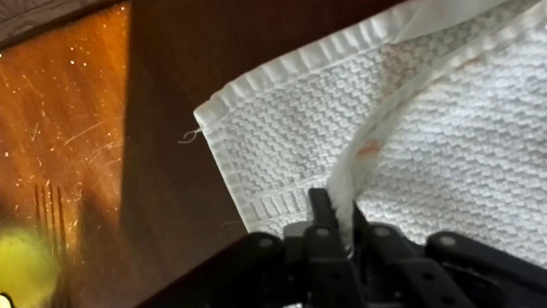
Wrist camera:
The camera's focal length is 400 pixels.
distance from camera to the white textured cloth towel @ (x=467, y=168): 17.9 cm
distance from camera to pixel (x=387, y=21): 16.9 cm
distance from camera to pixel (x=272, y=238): 12.1 cm
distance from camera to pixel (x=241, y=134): 20.0 cm
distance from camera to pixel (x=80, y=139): 23.0 cm
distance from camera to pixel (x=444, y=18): 16.5 cm
